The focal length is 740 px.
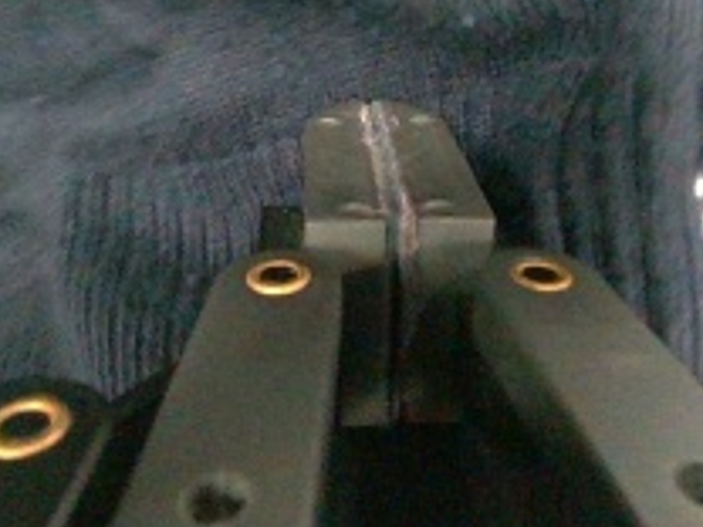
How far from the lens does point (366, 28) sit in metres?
0.128

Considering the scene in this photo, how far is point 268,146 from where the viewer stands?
0.139 m

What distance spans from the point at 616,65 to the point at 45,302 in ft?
0.386

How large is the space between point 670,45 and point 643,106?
0.010m

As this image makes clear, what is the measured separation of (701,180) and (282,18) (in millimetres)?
77

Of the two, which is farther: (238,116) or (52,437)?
(238,116)

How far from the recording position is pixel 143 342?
0.460 feet

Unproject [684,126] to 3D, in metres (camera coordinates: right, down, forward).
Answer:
(0.053, -0.022, 0.117)

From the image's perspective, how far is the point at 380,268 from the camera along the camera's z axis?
0.292 ft

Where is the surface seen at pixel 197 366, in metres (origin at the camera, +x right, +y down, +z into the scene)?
(-0.014, 0.009, 0.067)

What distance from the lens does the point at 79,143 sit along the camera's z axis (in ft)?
0.477

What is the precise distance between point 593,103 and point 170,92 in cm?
7.7

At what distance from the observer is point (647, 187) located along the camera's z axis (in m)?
0.118

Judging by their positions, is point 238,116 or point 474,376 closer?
point 474,376

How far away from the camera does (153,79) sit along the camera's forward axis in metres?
0.140

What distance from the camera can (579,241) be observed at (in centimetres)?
12.2

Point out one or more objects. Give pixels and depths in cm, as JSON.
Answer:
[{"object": "sweater", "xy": [126, 11], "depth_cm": 13.6}]
